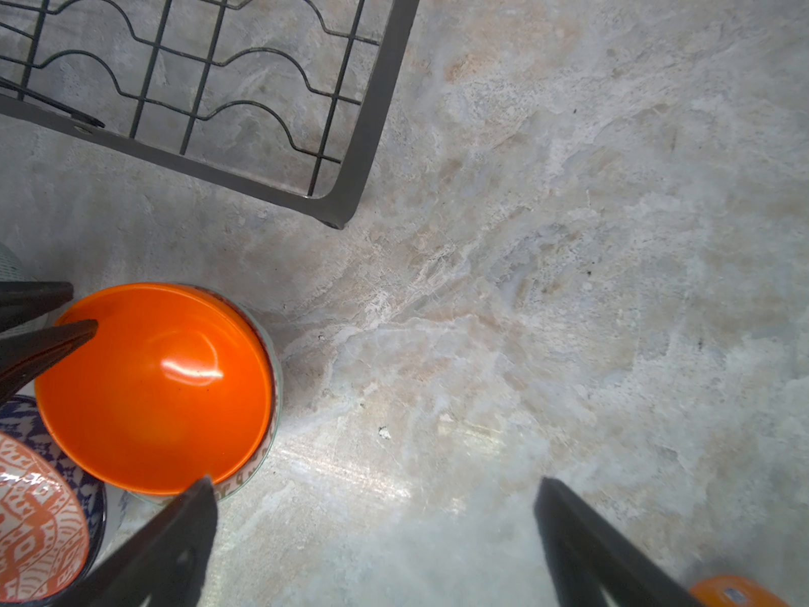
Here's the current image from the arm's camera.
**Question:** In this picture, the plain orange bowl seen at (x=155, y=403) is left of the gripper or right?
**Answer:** Left, as far as I can tell.

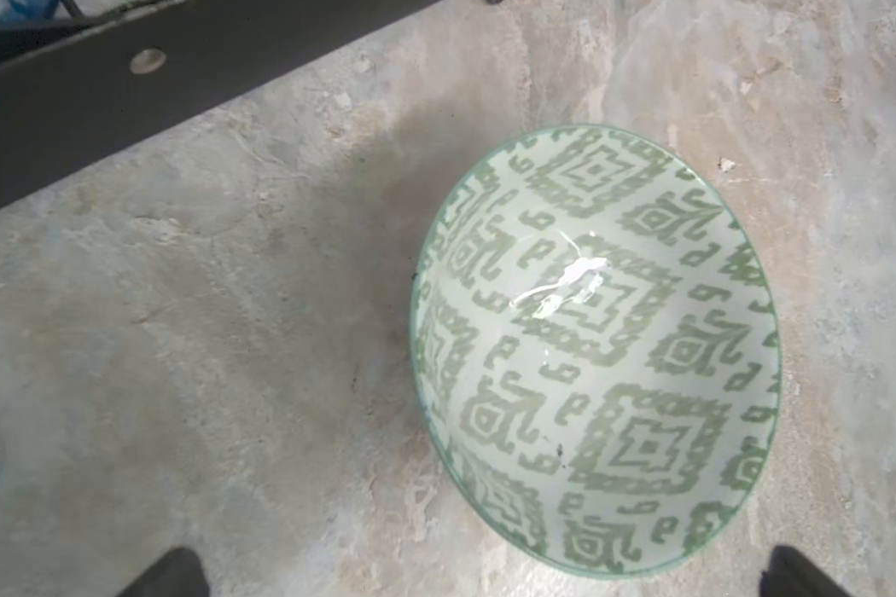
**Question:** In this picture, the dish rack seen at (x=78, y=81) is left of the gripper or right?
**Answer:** Left, as far as I can tell.

